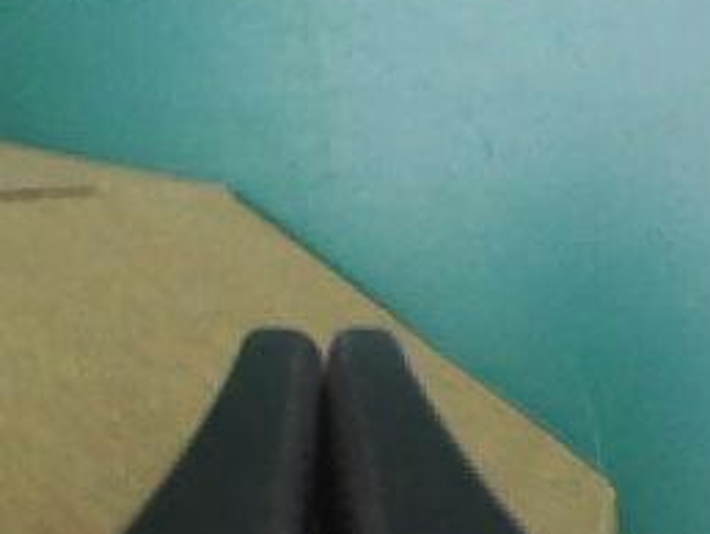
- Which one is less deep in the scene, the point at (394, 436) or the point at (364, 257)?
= point at (394, 436)
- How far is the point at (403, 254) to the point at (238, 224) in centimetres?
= 3.9
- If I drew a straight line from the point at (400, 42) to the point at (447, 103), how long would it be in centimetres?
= 1.7
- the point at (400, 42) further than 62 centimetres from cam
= no
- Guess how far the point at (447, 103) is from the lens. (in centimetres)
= 29.7
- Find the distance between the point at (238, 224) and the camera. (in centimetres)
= 28.2
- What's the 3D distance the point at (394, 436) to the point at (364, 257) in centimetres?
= 20.0
